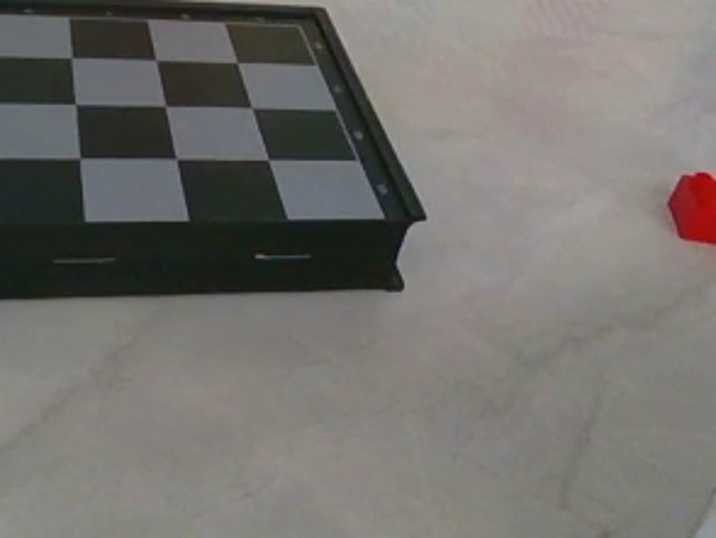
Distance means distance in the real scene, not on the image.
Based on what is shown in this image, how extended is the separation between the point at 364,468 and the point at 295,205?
0.109 meters

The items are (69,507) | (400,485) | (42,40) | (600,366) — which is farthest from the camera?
(42,40)

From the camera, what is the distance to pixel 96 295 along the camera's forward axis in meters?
0.380

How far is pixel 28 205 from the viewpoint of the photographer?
1.158ft

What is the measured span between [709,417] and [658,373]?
0.027m

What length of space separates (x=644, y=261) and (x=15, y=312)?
29.5cm

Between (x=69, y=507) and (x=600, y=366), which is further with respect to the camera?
(x=600, y=366)

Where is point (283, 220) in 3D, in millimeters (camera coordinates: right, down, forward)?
(-30, -19, 379)

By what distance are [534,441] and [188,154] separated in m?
0.181

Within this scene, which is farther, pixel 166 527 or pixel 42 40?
pixel 42 40

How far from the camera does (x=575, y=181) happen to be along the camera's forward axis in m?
0.520

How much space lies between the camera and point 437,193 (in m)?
0.486

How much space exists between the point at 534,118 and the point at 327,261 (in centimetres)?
21.5

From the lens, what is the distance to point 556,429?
0.382 m

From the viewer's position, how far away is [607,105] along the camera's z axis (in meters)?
0.588

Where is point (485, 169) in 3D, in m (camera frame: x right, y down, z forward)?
(0.066, -0.053, 0.510)

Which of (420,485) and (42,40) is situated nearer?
(420,485)

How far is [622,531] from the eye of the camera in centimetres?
35.2

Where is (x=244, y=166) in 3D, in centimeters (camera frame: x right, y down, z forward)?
(-4.8, -4.3, 40.1)

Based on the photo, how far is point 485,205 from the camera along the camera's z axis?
19.10 inches

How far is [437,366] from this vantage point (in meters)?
0.394

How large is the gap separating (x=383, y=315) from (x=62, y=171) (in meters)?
0.146

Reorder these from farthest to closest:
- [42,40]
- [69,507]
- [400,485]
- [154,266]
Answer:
1. [42,40]
2. [154,266]
3. [400,485]
4. [69,507]
